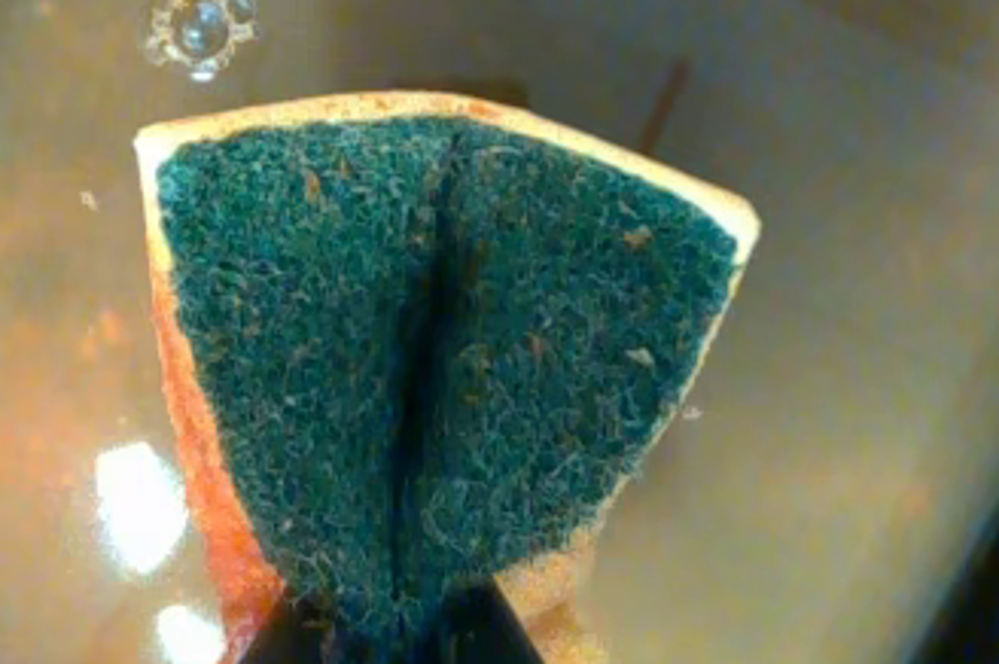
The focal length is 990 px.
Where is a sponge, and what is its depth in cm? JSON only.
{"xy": [446, 278], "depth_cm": 8.9}
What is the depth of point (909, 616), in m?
0.15
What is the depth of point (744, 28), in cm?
14.2
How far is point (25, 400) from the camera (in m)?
0.15
